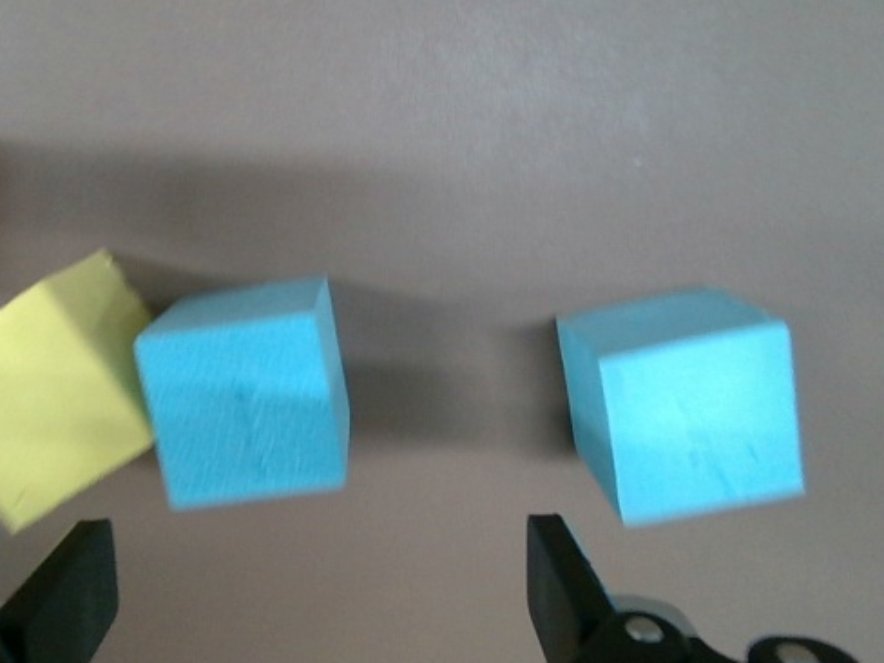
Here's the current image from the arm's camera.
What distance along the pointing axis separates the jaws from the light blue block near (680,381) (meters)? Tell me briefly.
About 0.055 m along the axis.
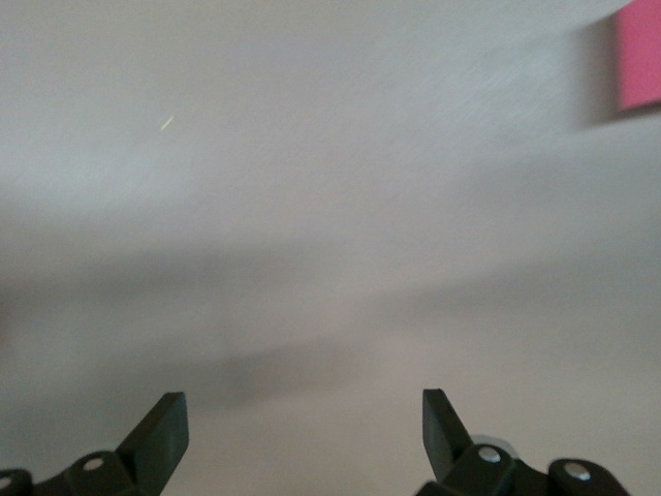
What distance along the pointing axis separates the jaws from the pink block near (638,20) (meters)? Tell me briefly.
About 0.097 m along the axis.
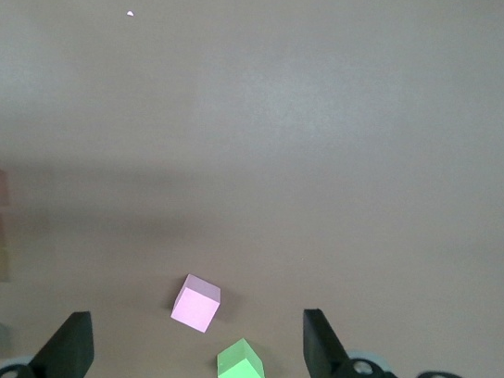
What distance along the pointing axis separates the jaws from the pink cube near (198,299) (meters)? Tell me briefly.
About 0.401 m along the axis.
